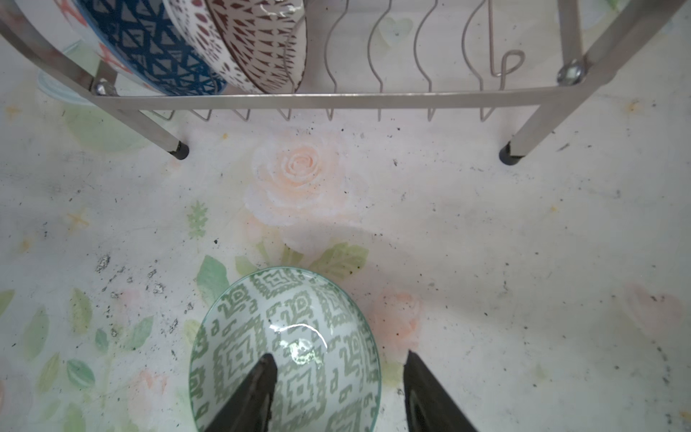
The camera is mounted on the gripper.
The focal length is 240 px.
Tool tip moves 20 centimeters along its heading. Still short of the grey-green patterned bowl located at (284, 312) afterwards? No
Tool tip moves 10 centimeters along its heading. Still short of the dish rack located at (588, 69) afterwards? No
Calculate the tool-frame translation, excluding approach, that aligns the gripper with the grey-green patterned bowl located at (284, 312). Left by 4.2 centimeters, down by 5.7 centimeters
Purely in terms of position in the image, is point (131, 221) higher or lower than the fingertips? Higher
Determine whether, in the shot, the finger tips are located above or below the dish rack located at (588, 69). Below
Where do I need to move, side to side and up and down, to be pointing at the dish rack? Right by 12.5 centimeters, up by 10.0 centimeters
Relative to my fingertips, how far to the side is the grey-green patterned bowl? Left by 4.2 centimeters
